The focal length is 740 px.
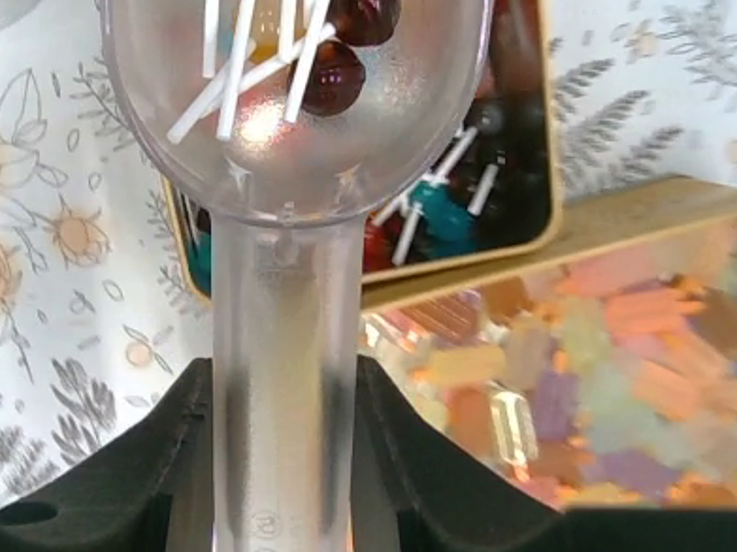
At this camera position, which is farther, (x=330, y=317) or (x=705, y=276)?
(x=705, y=276)

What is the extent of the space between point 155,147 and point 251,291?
2.5 centimetres

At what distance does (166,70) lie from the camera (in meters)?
0.101

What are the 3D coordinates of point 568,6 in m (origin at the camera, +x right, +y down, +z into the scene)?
(0.069, -0.094, 0.266)

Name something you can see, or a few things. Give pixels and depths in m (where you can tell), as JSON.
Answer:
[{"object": "clear plastic scoop", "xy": [294, 140]}, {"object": "lollipop tin", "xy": [534, 46], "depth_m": 0.232}]

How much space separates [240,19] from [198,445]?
58 millimetres

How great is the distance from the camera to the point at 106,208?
252 mm

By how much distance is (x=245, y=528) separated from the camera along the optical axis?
0.398ft

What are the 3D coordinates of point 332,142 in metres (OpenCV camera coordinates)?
(-0.005, -0.019, 0.106)

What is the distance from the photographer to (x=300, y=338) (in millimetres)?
117

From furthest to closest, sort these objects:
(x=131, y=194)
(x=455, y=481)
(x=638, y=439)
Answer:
(x=638, y=439) > (x=131, y=194) > (x=455, y=481)

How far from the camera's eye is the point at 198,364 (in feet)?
0.452

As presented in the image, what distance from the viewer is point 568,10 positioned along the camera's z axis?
0.266 meters

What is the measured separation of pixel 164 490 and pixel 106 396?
20.2cm

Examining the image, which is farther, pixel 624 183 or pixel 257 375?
pixel 624 183

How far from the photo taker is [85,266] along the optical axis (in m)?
0.255

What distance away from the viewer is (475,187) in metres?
0.257

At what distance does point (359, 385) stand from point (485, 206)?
0.146 meters
